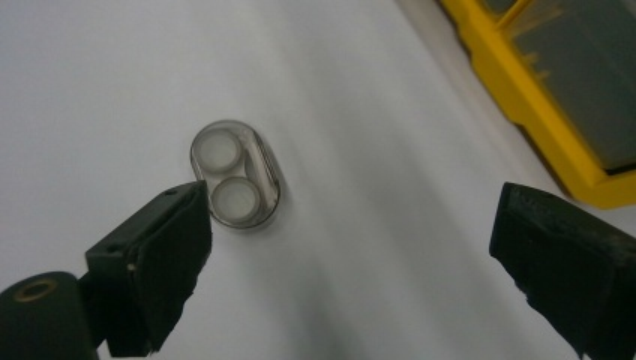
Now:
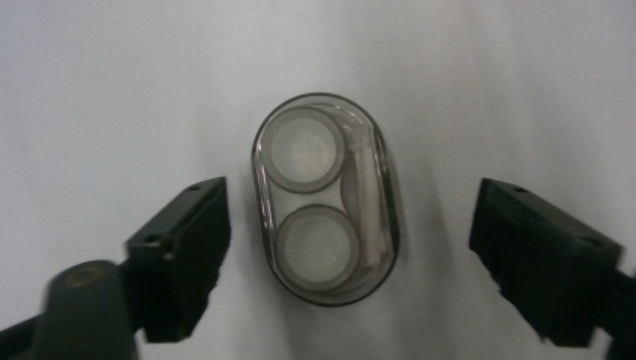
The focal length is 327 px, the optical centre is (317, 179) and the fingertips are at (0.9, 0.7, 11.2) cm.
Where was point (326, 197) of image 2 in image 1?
[236, 172]
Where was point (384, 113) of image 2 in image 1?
[261, 127]
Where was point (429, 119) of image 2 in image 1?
[288, 127]
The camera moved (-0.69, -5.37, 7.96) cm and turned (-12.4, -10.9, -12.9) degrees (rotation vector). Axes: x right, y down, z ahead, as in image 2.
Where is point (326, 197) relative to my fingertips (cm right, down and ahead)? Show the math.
Match in image 1: (236, 172)
Lens distortion: small
With the camera's turn undone = (236, 172) rotated by (12.4, 10.9, 12.9) degrees = (310, 90)
Shift in y = 90 - 197 = -107 px
Pixels from centre = 90 - 179 = -89 px
Depth = (focal length × move down - pixels from centre × move ahead) / shift = (327 × (-5.37) - (-89) × 7.96) / (-107) = (-1755.99 - (-708.44)) / (-107) = -1047.55 / (-107) = 9.8 cm
Right of the camera = (x - centre x) × depth / focal length = (326 - 317) × 9.8 / 327 = 0.3 cm
Down from the camera = (y - centre y) × depth / focal length = (197 - 179) × 9.8 / 327 = 0.5 cm
Offset = (right, down, depth) - fingertips = (0.3, 0.5, 9.8) - (0.9, 0.7, 11.2) = (-0.6, -0.2, -1.4) cm
Between the fingers? yes
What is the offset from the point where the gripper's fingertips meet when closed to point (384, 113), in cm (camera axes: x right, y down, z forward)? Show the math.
Match in image 1: (261, 127)
Lens distortion: small
With the camera's turn undone = (261, 127) rotated by (12.4, 10.9, 12.9) degrees = (344, 47)
Shift in y = 47 - 113 = -66 px
Pixels from centre = 47 - 179 = -132 px
Depth = (focal length × move down - pixels from centre × move ahead) / shift = (327 × (-5.37) - (-132) × 7.96) / (-66) = (-1755.99 - (-1050.72)) / (-66) = -705.27 / (-66) = 10.7 cm
Right of the camera = (x - centre x) × depth / focal length = (384 - 317) × 10.7 / 327 = 2.2 cm
Down from the camera = (y - centre y) × depth / focal length = (113 - 179) × 10.7 / 327 = -2.2 cm
Offset = (right, down, depth) - fingertips = (2.2, -2.2, 10.7) - (0.9, 0.7, 11.2) = (1.3, -2.9, -0.5) cm
Between the fingers? no
